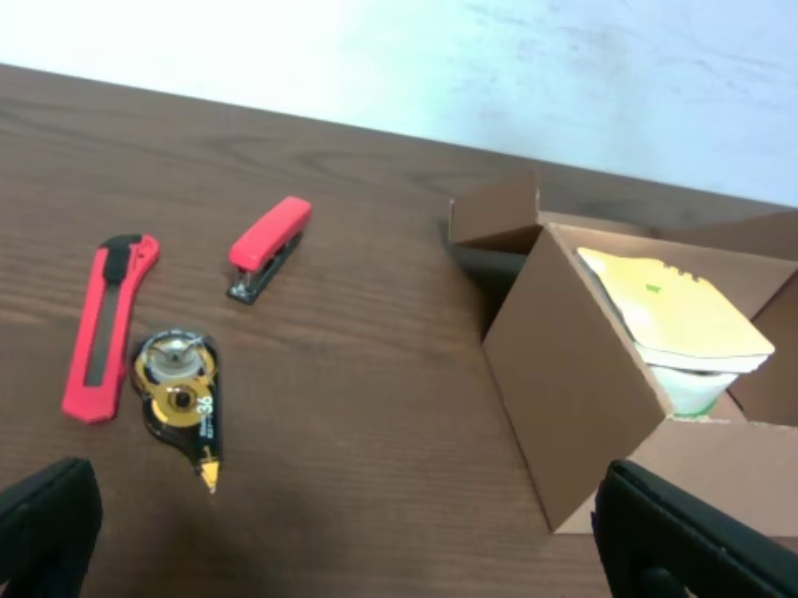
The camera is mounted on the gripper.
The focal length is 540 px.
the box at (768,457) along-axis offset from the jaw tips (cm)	11
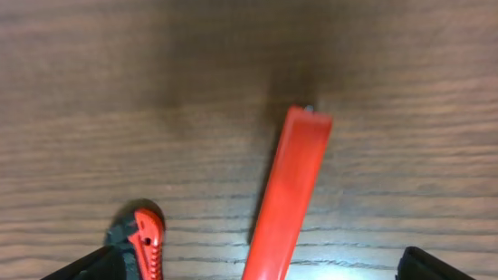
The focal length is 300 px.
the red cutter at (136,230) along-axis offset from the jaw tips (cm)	7
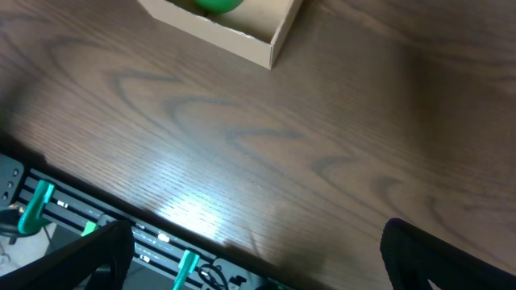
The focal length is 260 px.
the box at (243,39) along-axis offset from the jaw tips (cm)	25
